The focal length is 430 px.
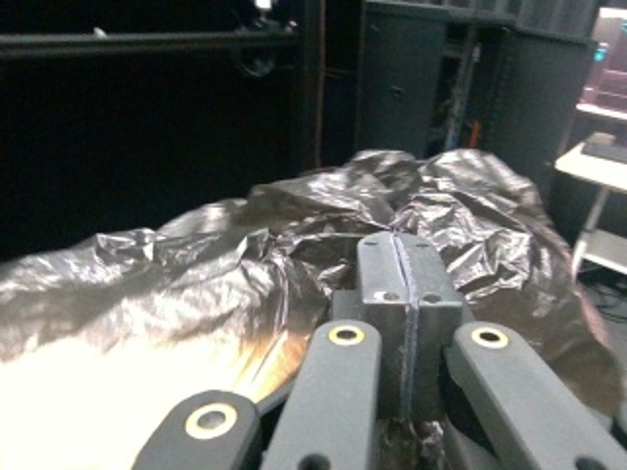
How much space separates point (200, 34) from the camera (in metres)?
1.227

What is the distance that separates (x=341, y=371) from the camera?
0.064 m

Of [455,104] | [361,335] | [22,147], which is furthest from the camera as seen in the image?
[455,104]

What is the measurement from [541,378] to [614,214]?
83.51 inches

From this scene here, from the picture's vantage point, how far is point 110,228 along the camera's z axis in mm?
1289

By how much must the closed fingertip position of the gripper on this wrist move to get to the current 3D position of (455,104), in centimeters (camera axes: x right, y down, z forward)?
(60.1, -57.4, 169.4)

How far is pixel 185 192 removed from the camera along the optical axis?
1.428 m

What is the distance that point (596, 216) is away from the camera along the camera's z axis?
1.645m

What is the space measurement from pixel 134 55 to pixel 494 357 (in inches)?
51.19

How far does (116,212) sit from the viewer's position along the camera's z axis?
128.6 cm

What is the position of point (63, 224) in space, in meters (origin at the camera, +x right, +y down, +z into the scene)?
(-0.664, -0.029, 1.194)

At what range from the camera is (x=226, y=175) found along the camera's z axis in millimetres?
1523

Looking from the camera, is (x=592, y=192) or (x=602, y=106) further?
(x=592, y=192)

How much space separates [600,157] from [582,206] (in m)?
0.590

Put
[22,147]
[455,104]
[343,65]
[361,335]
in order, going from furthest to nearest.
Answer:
[455,104]
[343,65]
[22,147]
[361,335]

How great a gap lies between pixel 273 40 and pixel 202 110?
0.317 metres

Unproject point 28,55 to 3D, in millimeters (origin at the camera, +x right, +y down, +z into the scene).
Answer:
(-615, -389, 974)

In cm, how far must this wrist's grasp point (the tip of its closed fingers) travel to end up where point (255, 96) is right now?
146.2

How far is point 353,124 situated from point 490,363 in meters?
1.554

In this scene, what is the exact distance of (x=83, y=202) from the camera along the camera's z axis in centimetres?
121.0

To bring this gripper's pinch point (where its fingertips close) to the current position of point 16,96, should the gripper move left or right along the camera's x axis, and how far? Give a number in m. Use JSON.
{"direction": "left", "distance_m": 0.691}

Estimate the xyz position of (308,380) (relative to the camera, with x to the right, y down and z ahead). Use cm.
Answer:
(-0.1, 2.1, 6.2)

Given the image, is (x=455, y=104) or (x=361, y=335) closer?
(x=361, y=335)

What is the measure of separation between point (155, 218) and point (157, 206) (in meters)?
0.039

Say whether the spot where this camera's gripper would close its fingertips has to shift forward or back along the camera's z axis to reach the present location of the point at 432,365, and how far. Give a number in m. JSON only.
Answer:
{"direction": "back", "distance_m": 0.031}

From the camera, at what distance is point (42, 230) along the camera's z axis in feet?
3.808
